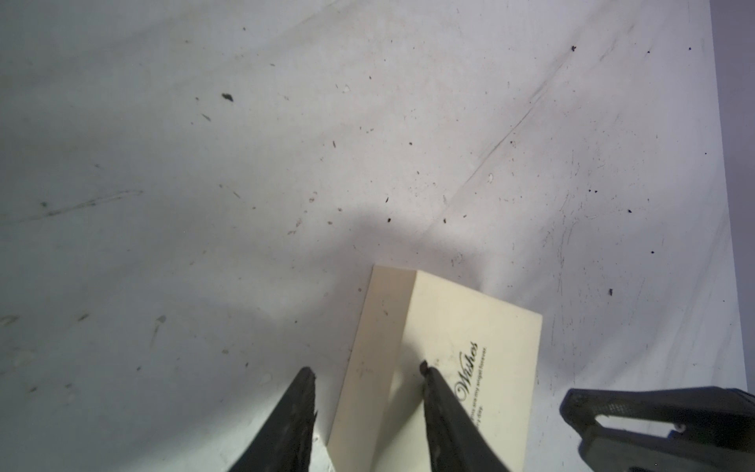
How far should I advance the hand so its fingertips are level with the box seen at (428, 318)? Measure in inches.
About 0.5 inches along the axis.

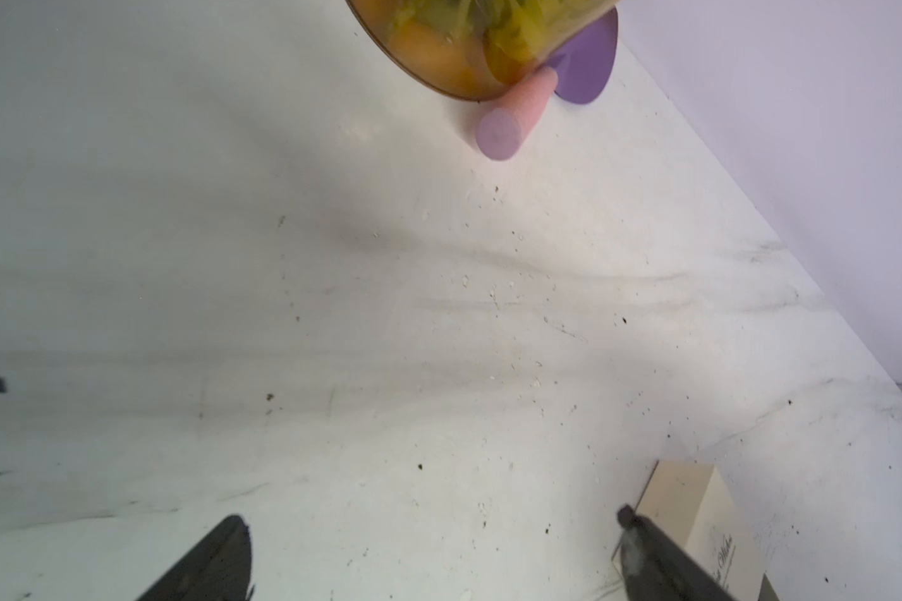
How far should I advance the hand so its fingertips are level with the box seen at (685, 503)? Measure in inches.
About 4.4 inches along the axis.

